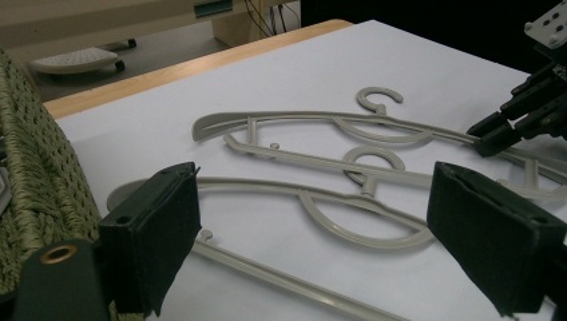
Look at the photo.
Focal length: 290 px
Assess if the woven olive-green basket at (x=38, y=161) is at a larger distance from the camera than the white tabletop at (x=321, y=60). Reply YES or NO.
NO.

Not the pixel distance, the real one: how far is the white tabletop at (x=321, y=60) from the woven olive-green basket at (x=38, y=161)? Report lengths in mm. Answer in a sentence.
That's roughly 426 mm.

Calculate the distance from point (x=241, y=87) to point (x=211, y=225). Report lengths in mm. Tell me briefly.
Estimated: 235 mm.

